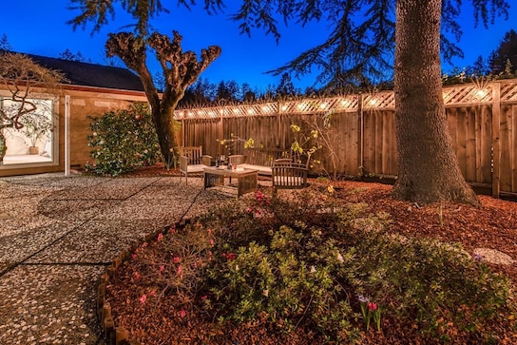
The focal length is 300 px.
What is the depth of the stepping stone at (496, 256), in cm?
261.5
